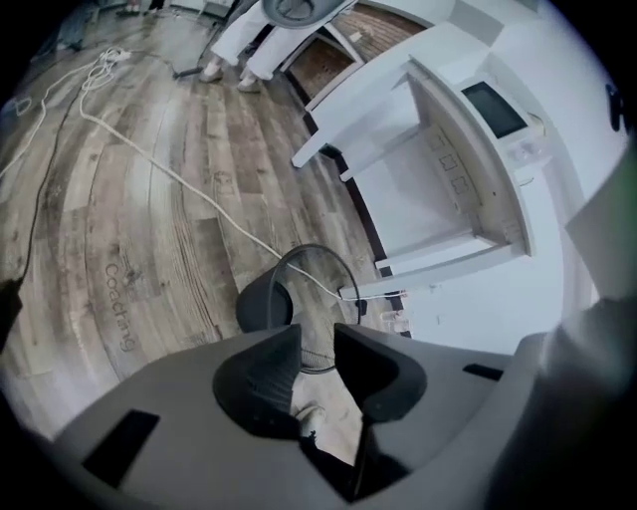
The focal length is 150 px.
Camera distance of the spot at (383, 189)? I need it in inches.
37.0
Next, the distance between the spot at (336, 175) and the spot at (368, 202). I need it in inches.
12.2
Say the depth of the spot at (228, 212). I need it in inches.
16.7
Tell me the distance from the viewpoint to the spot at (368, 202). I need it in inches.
40.5
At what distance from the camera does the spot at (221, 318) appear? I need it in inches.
12.9
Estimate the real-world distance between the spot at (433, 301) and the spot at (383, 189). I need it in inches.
33.3
